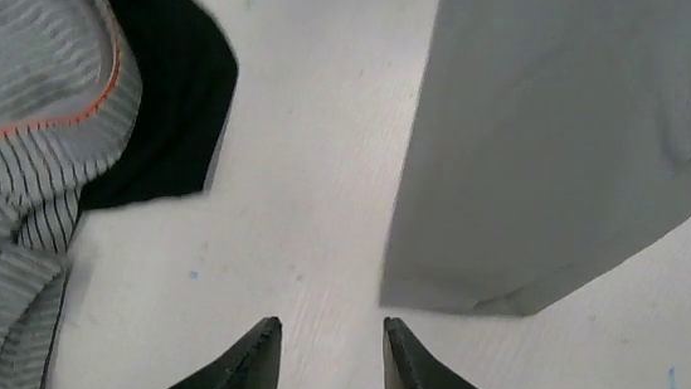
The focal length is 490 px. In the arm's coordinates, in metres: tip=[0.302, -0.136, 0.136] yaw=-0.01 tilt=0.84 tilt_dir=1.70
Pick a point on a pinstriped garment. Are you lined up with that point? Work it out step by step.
Pinstriped garment: pixel (45, 90)
Spot straight below the gripper: (378, 286)
Gap right in the picture ≈ -0.182 m
Gap up in the picture ≈ 0.108 m
Picture right, in the arm's axes = (cos(yaw), sin(yaw)) = (cos(-0.01), sin(-0.01)) = (1.000, -0.010)
Picture up, in the arm's axes = (-sin(yaw), cos(yaw)) = (0.010, 1.000)
Move = gap right × picture right + gap up × picture up = -0.182 × (1.000, -0.010) + 0.108 × (0.010, 1.000) = (-0.181, 0.110) m
Goal = tip + move = (0.302, -0.136) + (-0.181, 0.110) = (0.121, -0.026) m
Distance to move = √((-0.181)² + 0.110²) = 0.212 m
Lined up (within 0.02 m)? 0.212 ≥ 0.02, so no
